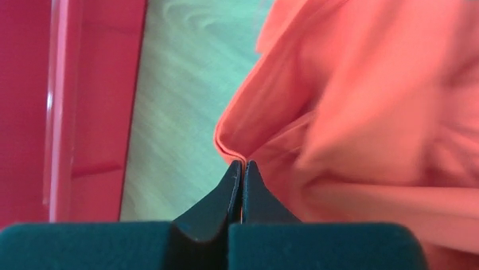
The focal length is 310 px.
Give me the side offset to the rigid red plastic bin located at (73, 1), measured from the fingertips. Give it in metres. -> Looks like 0.137 metres to the left.
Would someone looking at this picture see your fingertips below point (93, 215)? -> No.
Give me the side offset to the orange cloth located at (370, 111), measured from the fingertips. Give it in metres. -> Looks like 0.052 metres to the right.
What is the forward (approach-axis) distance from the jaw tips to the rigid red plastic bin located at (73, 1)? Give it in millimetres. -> Looks like 152 millimetres.
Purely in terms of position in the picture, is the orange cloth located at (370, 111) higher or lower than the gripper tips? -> In the picture, the orange cloth located at (370, 111) appears higher than the gripper tips.
